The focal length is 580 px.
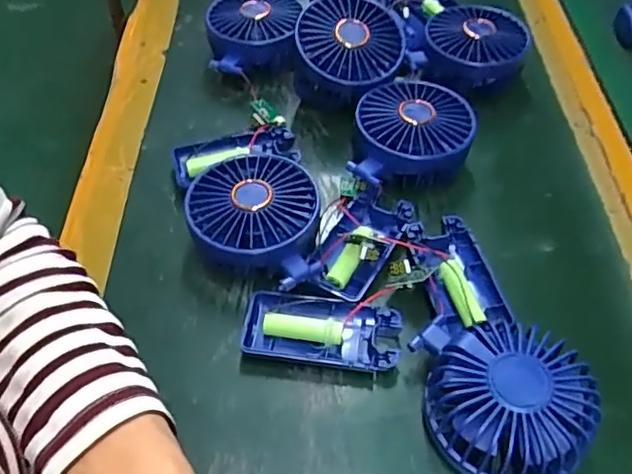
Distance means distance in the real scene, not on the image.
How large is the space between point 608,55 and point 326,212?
381 mm

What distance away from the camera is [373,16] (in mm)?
472

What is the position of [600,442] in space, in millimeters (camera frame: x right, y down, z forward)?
(157, 114, 316)

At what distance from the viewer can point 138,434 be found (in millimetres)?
237

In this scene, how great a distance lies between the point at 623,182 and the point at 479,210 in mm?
117

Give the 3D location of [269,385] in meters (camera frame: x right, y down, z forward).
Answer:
(-0.028, 0.089, 0.343)

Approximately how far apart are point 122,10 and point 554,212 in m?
1.619

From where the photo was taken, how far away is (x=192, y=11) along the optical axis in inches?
23.58

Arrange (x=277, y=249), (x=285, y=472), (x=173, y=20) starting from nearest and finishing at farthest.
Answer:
(x=285, y=472), (x=277, y=249), (x=173, y=20)

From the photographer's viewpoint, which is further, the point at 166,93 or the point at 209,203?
the point at 166,93

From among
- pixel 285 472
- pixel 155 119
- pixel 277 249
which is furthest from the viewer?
pixel 155 119

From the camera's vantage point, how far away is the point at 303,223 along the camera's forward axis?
371 mm

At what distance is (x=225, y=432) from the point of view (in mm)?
319

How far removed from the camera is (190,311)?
1.218 ft

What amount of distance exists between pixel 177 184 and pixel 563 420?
0.989ft

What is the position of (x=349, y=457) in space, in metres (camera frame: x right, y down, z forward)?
(0.018, 0.120, 0.311)

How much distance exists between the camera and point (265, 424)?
0.323 m

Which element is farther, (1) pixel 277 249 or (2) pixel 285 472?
(1) pixel 277 249

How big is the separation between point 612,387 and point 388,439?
0.137 metres

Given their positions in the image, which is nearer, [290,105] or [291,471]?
[291,471]

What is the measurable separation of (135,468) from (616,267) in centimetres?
32.7

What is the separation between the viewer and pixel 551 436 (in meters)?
0.282

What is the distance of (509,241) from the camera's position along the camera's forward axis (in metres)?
0.412
